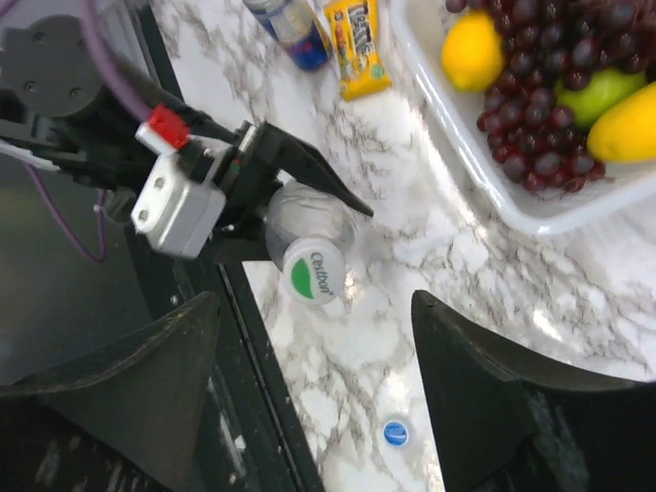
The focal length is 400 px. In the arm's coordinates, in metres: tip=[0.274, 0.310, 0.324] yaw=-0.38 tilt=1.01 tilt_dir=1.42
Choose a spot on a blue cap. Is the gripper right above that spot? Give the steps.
Blue cap: pixel (395, 433)
Going straight down, the gripper lands at: (420, 290)
Error right in the image ≈ -0.028 m
Error up in the image ≈ -0.150 m
Image right, in the arm's axes = (cos(yaw), sin(yaw)) = (cos(-0.38), sin(-0.38)) = (0.929, -0.371)
Image up, in the arm's axes = (-sin(yaw), cos(yaw)) = (0.371, 0.929)
Move = error right * image right + error up * image up = -0.028 * (0.929, -0.371) + (-0.150) * (0.371, 0.929) = (-0.082, -0.129) m
Target = tip + move = (0.274, 0.310) + (-0.082, -0.129) = (0.192, 0.181) m
Length of the move = sqrt((-0.082)^2 + (-0.129)^2) = 0.153 m
Lined up (within 0.02 m)? 0.153 >= 0.02, so no
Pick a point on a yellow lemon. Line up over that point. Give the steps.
Yellow lemon: pixel (473, 55)
Going straight down, the gripper lands at: (420, 290)
Error right in the image ≈ 0.066 m
Error up in the image ≈ 0.217 m
Image right, in the arm's axes = (cos(yaw), sin(yaw)) = (cos(-0.38), sin(-0.38)) = (0.929, -0.371)
Image up, in the arm's axes = (-sin(yaw), cos(yaw)) = (0.371, 0.929)
Move = error right * image right + error up * image up = 0.066 * (0.929, -0.371) + 0.217 * (0.371, 0.929) = (0.142, 0.177) m
Target = tip + move = (0.274, 0.310) + (0.142, 0.177) = (0.416, 0.487) m
Length of the move = sqrt(0.142^2 + 0.177^2) = 0.227 m
Lined up before the move (within 0.02 m)? 0.227 >= 0.02, so no
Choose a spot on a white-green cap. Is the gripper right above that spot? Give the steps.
White-green cap: pixel (313, 261)
Going straight down, the gripper lands at: (420, 290)
Error right in the image ≈ -0.017 m
Error up in the image ≈ 0.017 m
Image right, in the arm's axes = (cos(yaw), sin(yaw)) = (cos(-0.38), sin(-0.38)) = (0.929, -0.371)
Image up, in the arm's axes = (-sin(yaw), cos(yaw)) = (0.371, 0.929)
Move = error right * image right + error up * image up = -0.017 * (0.929, -0.371) + 0.017 * (0.371, 0.929) = (-0.009, 0.022) m
Target = tip + move = (0.274, 0.310) + (-0.009, 0.022) = (0.265, 0.332) m
Length of the move = sqrt((-0.009)^2 + 0.022^2) = 0.024 m
Lined up (within 0.02 m)? 0.024 >= 0.02, so no
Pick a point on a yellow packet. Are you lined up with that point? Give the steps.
Yellow packet: pixel (352, 17)
Going straight down, the gripper lands at: (420, 290)
Error right in the image ≈ -0.064 m
Error up in the image ≈ 0.319 m
Image right, in the arm's axes = (cos(yaw), sin(yaw)) = (cos(-0.38), sin(-0.38)) = (0.929, -0.371)
Image up, in the arm's axes = (-sin(yaw), cos(yaw)) = (0.371, 0.929)
Move = error right * image right + error up * image up = -0.064 * (0.929, -0.371) + 0.319 * (0.371, 0.929) = (0.059, 0.320) m
Target = tip + move = (0.274, 0.310) + (0.059, 0.320) = (0.333, 0.630) m
Length of the move = sqrt(0.059^2 + 0.320^2) = 0.325 m
Lined up (within 0.02 m)? 0.325 >= 0.02, so no
